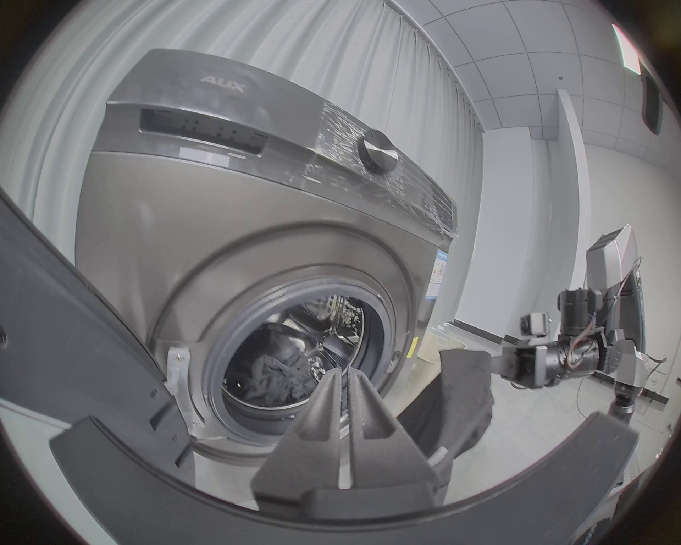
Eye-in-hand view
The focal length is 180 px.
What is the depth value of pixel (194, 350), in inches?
6.2 in
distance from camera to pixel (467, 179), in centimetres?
152.6 cm
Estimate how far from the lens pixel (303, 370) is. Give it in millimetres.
535 mm
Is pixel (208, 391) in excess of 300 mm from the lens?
No
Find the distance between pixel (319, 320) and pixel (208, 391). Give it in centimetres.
45.7 cm
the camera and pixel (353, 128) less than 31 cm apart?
Yes
